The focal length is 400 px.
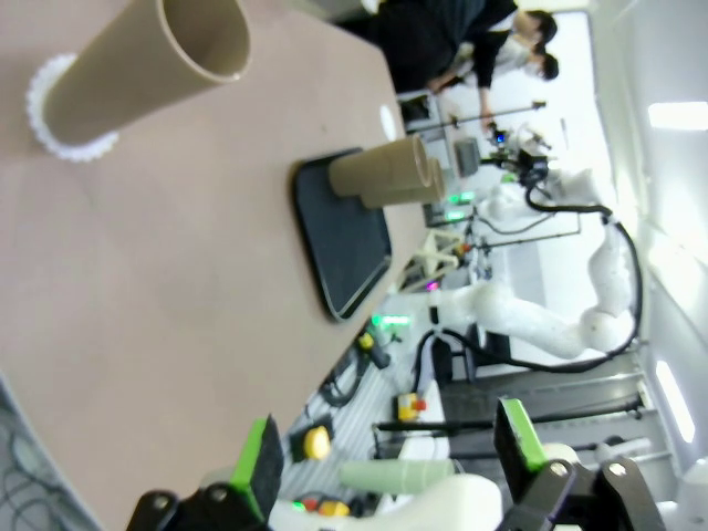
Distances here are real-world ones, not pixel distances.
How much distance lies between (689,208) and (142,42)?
13.111 feet

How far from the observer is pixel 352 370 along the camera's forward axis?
3.289 feet

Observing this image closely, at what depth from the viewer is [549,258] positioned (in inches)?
114.41

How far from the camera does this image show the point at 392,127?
1068 mm

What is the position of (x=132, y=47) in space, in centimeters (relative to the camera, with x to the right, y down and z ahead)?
(-12.4, -12.6, 17.7)

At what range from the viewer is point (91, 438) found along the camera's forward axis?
24.7 centimetres

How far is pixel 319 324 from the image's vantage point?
59.1 cm

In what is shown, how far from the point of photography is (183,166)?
0.374 m

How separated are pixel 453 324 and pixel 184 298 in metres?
0.900

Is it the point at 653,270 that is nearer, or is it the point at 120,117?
the point at 120,117

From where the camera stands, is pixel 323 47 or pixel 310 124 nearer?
pixel 310 124

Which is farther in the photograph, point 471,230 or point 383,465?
point 471,230

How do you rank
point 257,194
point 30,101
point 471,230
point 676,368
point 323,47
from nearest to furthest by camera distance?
point 30,101 → point 257,194 → point 323,47 → point 471,230 → point 676,368

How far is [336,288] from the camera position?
65.4 centimetres

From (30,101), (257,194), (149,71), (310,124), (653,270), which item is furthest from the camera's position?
(653,270)

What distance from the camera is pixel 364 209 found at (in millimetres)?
800

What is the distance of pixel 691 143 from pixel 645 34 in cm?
108.1

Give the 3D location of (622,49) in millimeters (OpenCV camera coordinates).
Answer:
(2693, -2231, 2946)

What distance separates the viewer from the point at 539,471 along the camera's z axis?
0.086 metres

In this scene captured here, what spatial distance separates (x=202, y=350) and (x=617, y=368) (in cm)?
473.8

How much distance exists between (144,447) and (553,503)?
1.084 feet

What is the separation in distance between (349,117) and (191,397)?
0.636 metres

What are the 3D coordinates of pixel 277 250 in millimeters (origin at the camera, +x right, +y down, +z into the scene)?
(-99, -28, 515)
